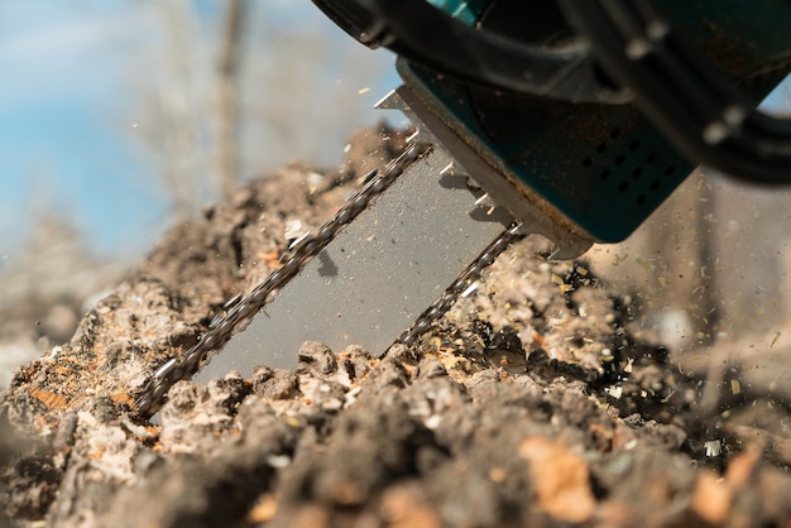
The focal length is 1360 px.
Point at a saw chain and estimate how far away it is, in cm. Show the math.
Pixel: (298, 264)
Edges: (135, 401), (514, 222)
Size in pixels = √((514 − 135)² + (401 − 222)²) = 419 px
True size ≈ 24.0 cm
Distance = focal length × true size / size in pixels = 1360 × 24.0 / 419 = 77.9 cm
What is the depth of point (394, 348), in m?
0.761
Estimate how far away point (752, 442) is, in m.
0.886
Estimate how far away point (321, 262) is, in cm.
77.6
